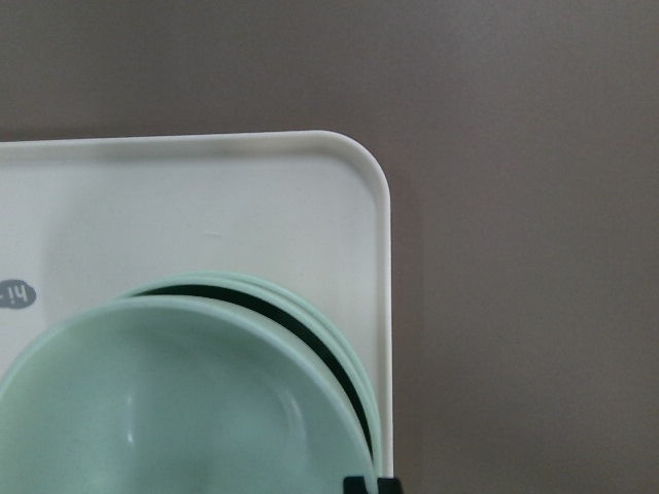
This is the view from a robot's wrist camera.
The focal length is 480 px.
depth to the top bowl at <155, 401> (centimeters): 19.8
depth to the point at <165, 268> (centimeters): 24.5
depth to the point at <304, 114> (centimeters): 23.4
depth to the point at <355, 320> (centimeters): 23.8
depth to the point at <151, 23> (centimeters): 23.6
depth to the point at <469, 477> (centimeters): 24.5
